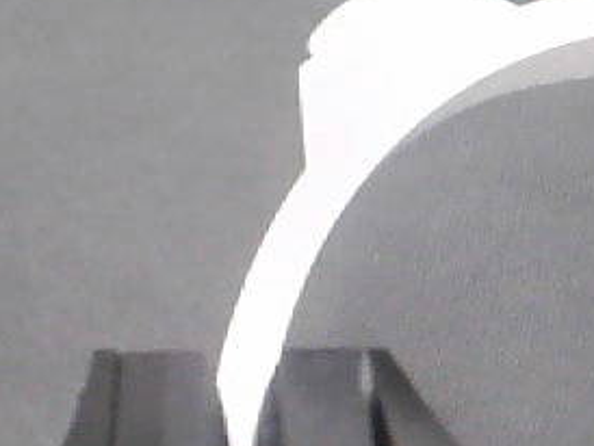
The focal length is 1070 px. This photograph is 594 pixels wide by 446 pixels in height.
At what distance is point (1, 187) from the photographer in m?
0.475

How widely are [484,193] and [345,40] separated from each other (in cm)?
34.1

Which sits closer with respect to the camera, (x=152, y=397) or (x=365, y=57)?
(x=152, y=397)

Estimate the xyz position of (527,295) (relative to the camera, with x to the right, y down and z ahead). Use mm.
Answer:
(95, 29, 453)

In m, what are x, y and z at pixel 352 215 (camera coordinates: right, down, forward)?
(0.024, -0.003, 0.475)

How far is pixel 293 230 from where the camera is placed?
12.5 centimetres

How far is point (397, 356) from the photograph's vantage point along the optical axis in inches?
16.98

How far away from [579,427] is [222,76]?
9.24 inches

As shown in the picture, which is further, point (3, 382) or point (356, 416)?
point (3, 382)

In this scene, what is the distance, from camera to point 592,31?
12.9cm

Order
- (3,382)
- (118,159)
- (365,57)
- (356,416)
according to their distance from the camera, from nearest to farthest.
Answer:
1. (356,416)
2. (365,57)
3. (3,382)
4. (118,159)

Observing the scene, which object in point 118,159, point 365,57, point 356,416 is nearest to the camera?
point 356,416

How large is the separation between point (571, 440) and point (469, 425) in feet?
0.121

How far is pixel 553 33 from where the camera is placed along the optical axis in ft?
0.423

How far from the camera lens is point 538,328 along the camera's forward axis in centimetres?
44.2

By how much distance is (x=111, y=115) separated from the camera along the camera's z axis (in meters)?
0.508

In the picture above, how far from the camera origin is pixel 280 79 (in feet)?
1.741

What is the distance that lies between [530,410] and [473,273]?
2.55 inches

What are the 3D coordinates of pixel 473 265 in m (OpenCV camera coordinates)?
(0.074, 0.018, 0.462)

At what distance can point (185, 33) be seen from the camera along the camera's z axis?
0.550 m

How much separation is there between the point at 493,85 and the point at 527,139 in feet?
1.260

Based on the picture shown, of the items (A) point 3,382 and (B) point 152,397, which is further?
(A) point 3,382

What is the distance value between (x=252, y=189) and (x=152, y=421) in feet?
1.243
